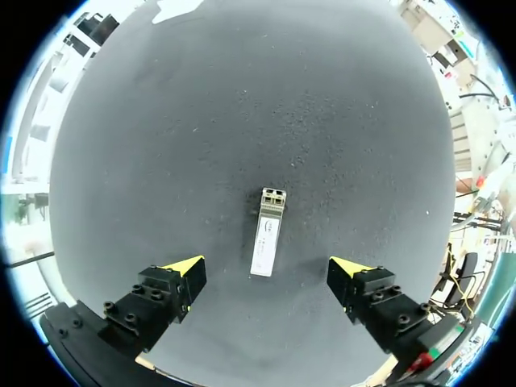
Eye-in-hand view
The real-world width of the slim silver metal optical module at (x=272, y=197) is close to 1.2 cm.
